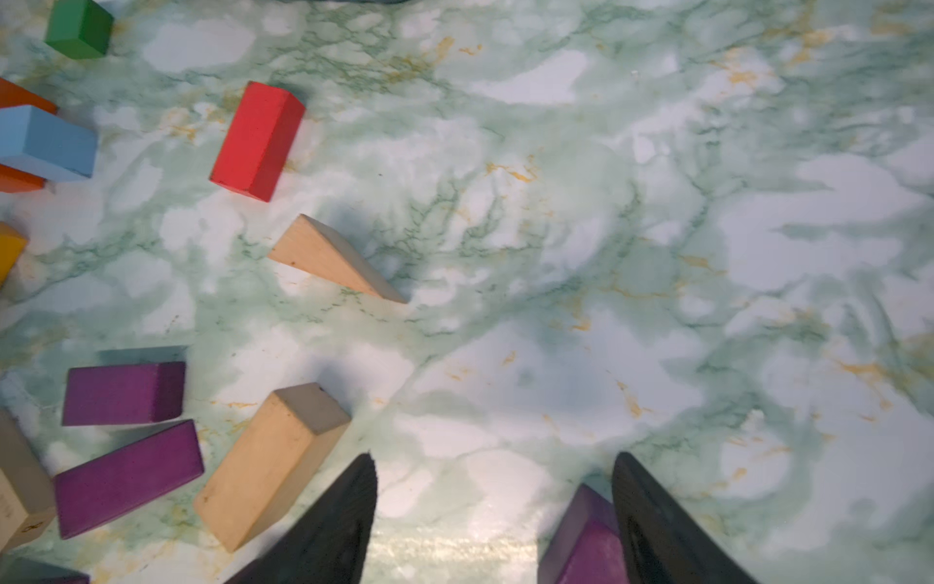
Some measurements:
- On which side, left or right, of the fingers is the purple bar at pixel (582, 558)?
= right
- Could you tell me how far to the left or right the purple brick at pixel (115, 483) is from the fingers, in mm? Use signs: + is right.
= -188
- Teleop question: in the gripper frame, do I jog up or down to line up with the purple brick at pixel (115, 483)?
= down
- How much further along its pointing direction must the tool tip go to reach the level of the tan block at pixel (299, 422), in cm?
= 3.9
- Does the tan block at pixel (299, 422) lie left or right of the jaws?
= left
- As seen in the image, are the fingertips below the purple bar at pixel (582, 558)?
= no
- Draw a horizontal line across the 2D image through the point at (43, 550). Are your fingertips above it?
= yes
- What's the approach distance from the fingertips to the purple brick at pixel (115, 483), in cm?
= 4.2
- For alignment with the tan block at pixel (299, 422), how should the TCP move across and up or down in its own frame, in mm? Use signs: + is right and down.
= (-82, 25)
